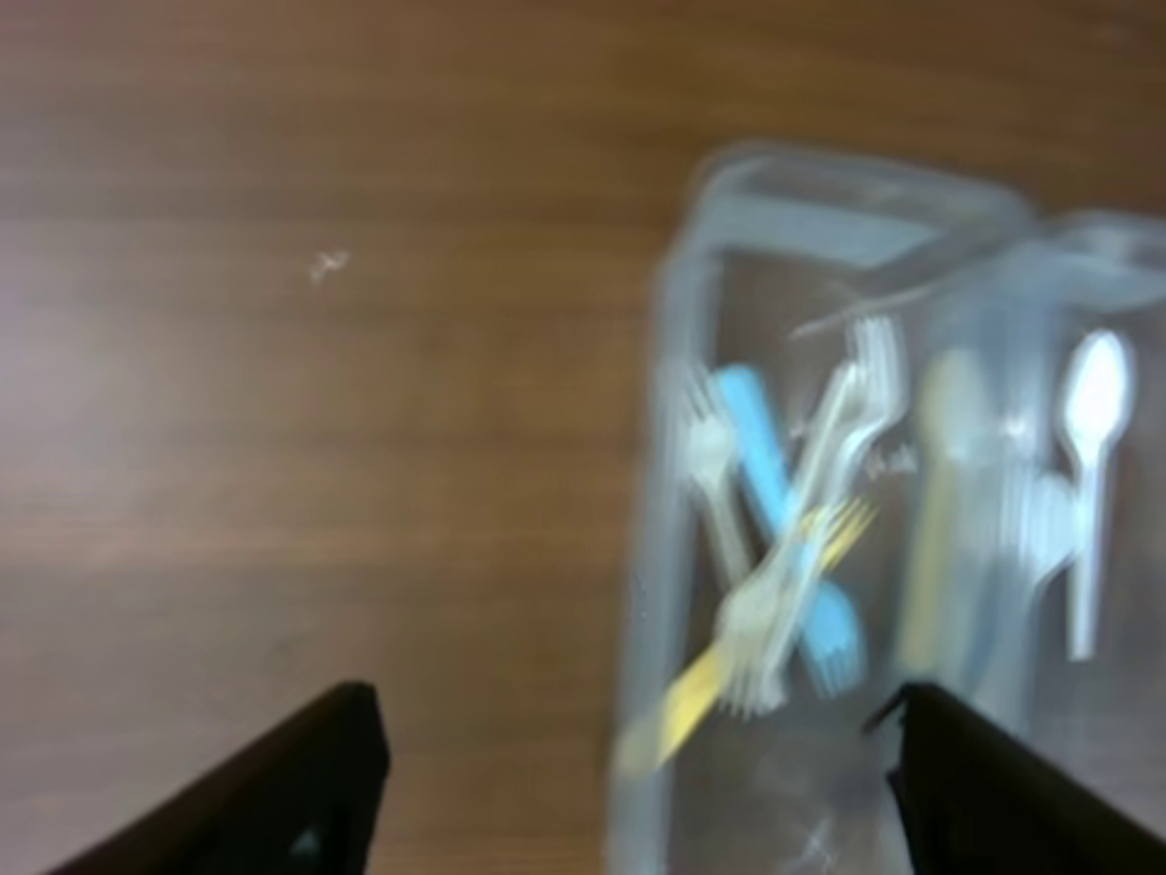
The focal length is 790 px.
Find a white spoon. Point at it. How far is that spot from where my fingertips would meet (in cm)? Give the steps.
Where the fingertips would meet: pixel (639, 719), depth ≈ 9.5 cm
White spoon: pixel (1096, 397), depth ≈ 40.2 cm
Forward = object depth - fingertip depth = 40.2 - 9.5 = 30.7 cm
Right of the fingertips ≈ 23.1 cm
Down from the fingertips ≈ -5.6 cm
Distance = √(forward² + right² + down²) = √(30.7² + 23.1² + (-5.6)²) = 38.8 cm
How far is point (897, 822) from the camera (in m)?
0.38
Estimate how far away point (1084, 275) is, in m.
0.37
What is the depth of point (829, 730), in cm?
37.3
